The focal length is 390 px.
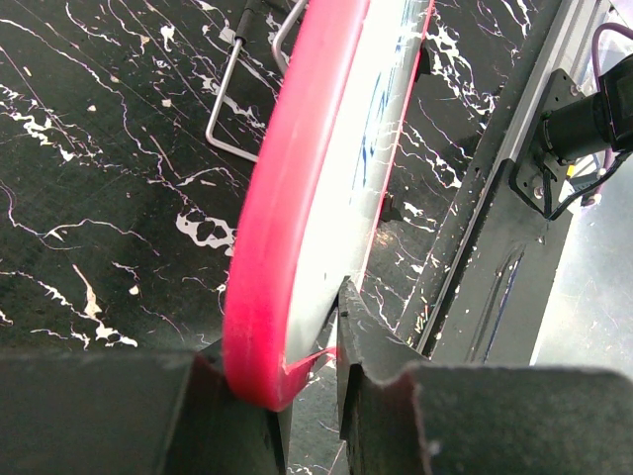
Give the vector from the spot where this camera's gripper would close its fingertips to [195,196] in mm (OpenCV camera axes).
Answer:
(-87, -52, 130)

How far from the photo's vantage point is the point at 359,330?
3.76 inches

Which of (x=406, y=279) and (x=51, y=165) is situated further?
(x=406, y=279)

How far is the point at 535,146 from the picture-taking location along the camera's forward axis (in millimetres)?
442

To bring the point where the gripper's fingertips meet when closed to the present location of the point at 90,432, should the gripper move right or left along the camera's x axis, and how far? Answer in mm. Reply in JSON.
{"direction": "left", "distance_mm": 16}

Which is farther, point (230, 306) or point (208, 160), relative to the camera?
point (208, 160)

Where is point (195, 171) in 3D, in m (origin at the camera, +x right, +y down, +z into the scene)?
(-0.090, -0.051, 0.282)

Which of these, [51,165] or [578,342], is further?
[578,342]

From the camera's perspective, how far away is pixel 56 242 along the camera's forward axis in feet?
0.78

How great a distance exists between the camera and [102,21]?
0.879 feet

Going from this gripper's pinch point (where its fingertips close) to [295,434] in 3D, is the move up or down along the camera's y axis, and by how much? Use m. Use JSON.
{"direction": "down", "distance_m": 0.126}

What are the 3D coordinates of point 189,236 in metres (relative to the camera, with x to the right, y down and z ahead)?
(-0.091, -0.004, 0.274)

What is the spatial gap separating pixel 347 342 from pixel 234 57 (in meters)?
0.28

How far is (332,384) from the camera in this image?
30.6 centimetres

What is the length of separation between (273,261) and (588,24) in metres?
0.71

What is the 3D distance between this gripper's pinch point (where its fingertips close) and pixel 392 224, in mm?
217

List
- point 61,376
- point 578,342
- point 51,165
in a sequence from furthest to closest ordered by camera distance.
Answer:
point 578,342 → point 51,165 → point 61,376

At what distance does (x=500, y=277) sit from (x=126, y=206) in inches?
14.04

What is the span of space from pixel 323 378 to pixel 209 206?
6.29 inches

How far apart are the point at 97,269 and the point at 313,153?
0.764 feet

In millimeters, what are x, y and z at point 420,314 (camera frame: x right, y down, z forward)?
(99, 70, 369)

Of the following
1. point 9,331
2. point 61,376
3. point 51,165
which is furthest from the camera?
point 51,165

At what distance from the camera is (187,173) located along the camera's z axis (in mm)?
279

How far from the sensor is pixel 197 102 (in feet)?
0.95

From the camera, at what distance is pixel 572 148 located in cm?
43.3

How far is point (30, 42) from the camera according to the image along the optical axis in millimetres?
247

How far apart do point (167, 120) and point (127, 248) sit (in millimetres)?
97
